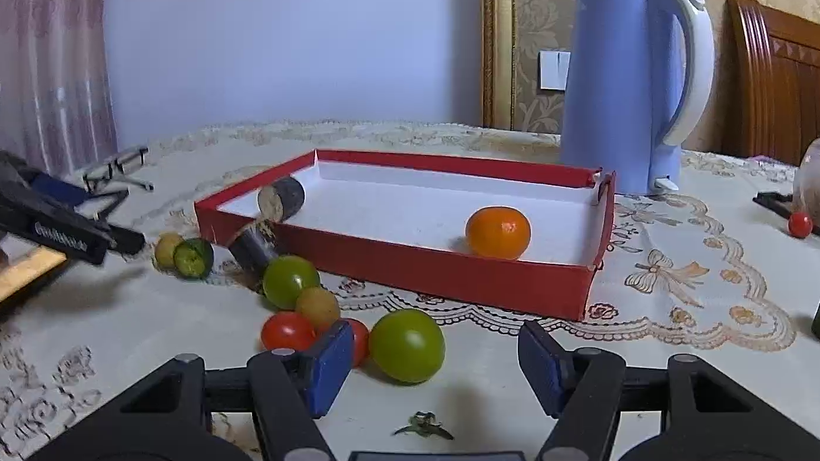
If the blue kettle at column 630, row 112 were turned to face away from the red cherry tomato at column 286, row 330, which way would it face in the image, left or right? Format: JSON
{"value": "right"}
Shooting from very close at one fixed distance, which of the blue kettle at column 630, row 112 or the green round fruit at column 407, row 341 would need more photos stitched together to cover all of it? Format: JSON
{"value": "the blue kettle"}
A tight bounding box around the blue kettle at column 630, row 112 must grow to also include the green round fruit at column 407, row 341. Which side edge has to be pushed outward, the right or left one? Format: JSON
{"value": "left"}
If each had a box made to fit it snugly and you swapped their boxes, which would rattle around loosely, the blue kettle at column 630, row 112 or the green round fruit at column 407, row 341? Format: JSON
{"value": "the green round fruit"}
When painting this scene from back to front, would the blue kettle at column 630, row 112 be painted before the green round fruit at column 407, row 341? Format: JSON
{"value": "yes"}
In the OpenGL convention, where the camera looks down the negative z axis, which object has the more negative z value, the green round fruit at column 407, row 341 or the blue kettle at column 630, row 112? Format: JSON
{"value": "the blue kettle"}
